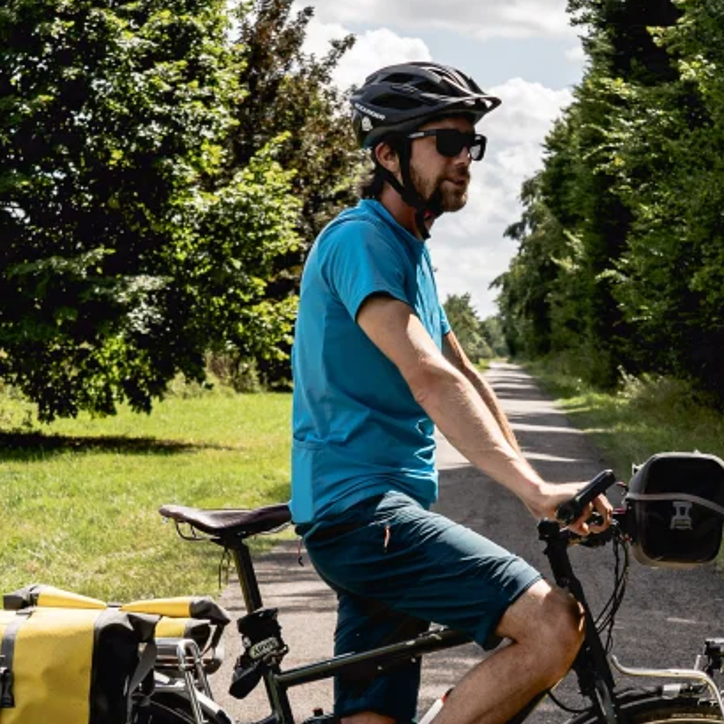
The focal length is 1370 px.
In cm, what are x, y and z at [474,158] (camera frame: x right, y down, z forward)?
(27, -50, 337)

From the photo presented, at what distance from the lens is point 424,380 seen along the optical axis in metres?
3.03

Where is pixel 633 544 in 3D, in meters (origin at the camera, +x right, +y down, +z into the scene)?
(0.59, 0.40, 2.98)

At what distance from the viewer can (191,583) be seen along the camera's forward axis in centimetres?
908

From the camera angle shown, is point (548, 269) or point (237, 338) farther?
point (548, 269)

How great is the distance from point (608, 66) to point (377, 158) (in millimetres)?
34413

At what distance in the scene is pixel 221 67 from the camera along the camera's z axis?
23617 mm

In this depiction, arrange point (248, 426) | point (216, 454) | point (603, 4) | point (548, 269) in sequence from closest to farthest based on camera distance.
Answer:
1. point (216, 454)
2. point (248, 426)
3. point (603, 4)
4. point (548, 269)

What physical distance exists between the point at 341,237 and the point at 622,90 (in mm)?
29966

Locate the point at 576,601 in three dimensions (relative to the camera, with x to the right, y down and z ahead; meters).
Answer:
(0.48, 0.53, 3.01)

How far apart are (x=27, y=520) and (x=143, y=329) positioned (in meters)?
9.39

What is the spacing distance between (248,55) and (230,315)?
12570 millimetres

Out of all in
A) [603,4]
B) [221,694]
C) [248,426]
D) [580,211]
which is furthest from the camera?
[580,211]

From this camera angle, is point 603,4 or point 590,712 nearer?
point 590,712

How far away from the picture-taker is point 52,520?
12249 millimetres

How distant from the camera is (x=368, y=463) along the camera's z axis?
3.17m

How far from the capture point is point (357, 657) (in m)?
3.19

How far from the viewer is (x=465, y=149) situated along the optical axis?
331 centimetres

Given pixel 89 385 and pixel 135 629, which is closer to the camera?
pixel 135 629

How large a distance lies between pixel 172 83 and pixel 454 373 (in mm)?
20323

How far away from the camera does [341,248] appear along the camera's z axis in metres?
3.17

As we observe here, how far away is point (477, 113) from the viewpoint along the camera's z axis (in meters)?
3.31

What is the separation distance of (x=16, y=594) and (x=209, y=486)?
11.8 meters
